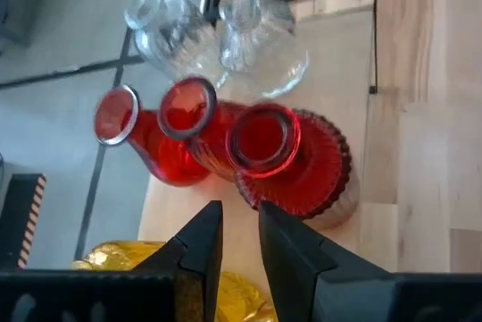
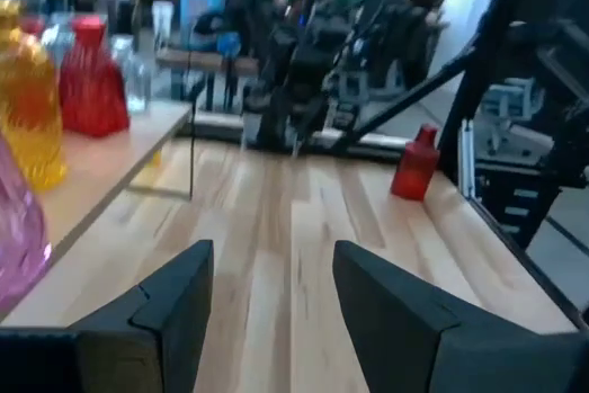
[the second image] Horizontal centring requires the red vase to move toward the right.
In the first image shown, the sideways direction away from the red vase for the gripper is right.
